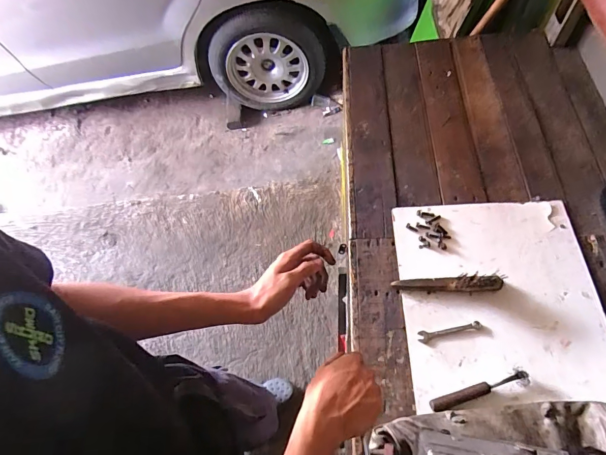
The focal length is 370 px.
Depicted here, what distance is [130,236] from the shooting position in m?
1.60

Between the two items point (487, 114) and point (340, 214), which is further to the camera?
point (340, 214)

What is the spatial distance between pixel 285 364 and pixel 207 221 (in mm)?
687

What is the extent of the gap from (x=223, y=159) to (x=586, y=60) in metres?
1.47

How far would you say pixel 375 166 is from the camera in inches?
35.67

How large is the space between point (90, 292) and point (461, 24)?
1263 mm

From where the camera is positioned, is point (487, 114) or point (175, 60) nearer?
point (487, 114)

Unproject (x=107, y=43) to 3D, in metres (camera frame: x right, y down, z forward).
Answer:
(-0.893, -0.838, 1.699)

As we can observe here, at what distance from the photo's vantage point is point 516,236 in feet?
2.52

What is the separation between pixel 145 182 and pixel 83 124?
0.60m

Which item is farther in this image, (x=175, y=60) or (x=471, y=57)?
(x=175, y=60)

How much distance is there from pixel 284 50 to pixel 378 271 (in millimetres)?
1316

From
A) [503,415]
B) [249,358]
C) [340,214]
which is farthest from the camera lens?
[340,214]

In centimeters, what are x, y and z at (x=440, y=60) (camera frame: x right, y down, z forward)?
(38.1, -46.3, 103.6)

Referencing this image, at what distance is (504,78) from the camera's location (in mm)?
991

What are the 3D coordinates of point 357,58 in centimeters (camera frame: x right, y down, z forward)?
(16.1, -50.4, 111.1)

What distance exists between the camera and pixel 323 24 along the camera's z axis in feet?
5.29

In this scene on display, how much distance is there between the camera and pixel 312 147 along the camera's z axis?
189.6cm

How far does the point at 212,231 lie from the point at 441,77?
1054 mm

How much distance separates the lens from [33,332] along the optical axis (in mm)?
264

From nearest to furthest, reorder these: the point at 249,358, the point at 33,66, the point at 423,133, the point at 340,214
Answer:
the point at 423,133
the point at 249,358
the point at 340,214
the point at 33,66

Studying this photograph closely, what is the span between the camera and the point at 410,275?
744 millimetres

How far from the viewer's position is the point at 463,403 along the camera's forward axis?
2.054 feet
